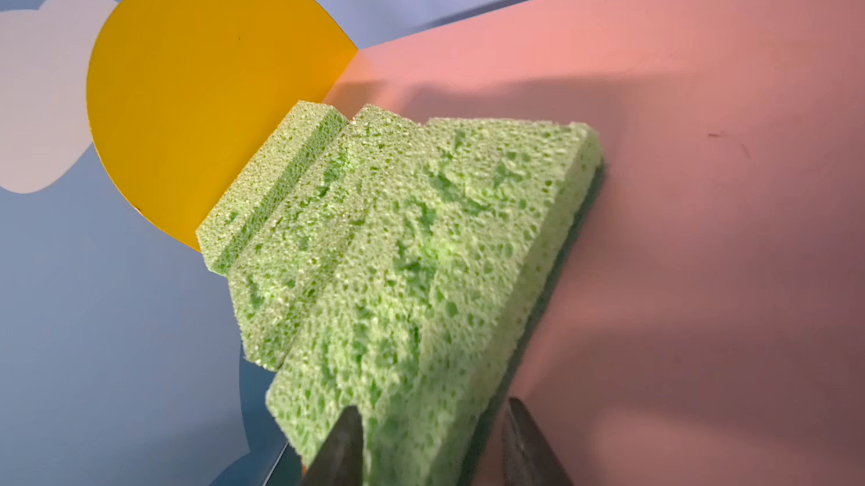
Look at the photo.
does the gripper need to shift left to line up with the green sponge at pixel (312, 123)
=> Yep.
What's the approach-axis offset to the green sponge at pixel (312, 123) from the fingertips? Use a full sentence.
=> Looking down the gripper's axis, the fingertips are behind the green sponge at pixel (312, 123) by 18.2 centimetres.
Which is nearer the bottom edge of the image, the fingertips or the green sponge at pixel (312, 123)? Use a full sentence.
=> The fingertips are closer to the bottom edge than the green sponge at pixel (312, 123).
